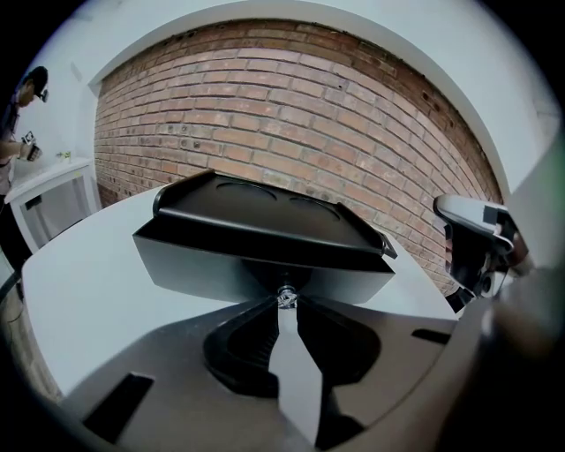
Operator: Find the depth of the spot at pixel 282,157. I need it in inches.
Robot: 17.4
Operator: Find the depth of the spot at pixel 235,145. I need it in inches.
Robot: 17.0
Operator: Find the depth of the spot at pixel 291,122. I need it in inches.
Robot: 15.1
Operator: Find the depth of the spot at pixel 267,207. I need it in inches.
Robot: 6.0
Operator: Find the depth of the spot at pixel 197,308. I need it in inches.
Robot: 4.1
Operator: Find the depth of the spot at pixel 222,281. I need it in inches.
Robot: 4.4
